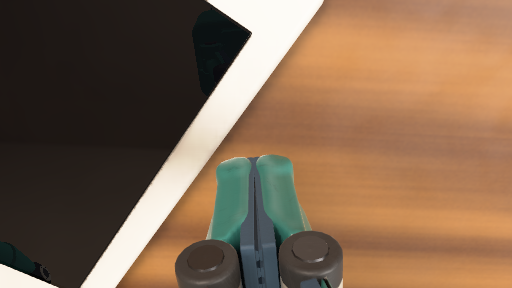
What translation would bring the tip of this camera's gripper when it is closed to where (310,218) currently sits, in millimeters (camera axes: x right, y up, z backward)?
(25, -14, -63)

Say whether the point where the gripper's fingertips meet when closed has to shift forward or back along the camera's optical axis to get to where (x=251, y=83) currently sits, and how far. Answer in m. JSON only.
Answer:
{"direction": "forward", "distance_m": 0.023}

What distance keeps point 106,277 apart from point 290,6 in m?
0.148

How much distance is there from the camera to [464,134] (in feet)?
0.587

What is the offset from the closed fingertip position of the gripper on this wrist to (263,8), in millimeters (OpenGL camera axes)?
(2, 67, -10)

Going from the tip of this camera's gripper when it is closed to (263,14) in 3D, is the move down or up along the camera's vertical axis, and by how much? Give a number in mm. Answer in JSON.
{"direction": "up", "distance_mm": 65}

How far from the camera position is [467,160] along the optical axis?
0.185m

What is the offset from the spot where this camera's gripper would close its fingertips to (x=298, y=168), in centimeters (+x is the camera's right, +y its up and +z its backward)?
(1.8, 1.0, -5.0)

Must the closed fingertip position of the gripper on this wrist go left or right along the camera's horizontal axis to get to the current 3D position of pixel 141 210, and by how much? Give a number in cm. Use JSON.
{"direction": "left", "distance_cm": 5.0}

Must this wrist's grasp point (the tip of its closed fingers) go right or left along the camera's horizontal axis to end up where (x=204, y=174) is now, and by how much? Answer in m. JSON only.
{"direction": "left", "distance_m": 0.023}

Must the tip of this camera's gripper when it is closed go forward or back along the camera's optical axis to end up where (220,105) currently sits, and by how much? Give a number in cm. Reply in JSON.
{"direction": "forward", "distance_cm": 2.6}

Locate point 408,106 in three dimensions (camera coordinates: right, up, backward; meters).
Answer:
(0.062, 0.015, -0.172)

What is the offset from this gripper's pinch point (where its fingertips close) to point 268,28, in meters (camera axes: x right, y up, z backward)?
(0.004, 0.061, -0.013)

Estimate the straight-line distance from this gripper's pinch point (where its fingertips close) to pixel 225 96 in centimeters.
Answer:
4.8

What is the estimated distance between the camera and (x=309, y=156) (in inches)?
7.16

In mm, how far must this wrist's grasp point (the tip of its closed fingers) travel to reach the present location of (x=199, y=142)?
46

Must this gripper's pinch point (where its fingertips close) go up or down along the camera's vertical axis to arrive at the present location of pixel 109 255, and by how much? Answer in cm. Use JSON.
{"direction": "down", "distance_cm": 3.0}

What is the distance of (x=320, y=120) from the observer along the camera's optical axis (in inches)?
6.85
